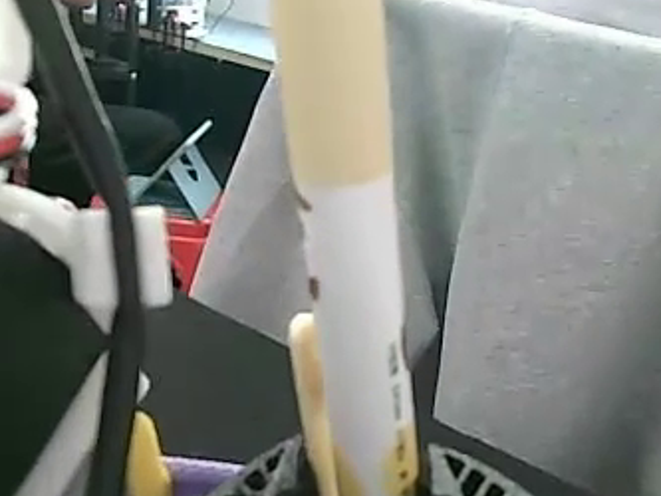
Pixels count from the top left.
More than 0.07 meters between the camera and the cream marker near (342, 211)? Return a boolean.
true

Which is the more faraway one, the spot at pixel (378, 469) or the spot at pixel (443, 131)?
spot at pixel (443, 131)

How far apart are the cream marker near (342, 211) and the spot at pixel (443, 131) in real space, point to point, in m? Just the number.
0.649

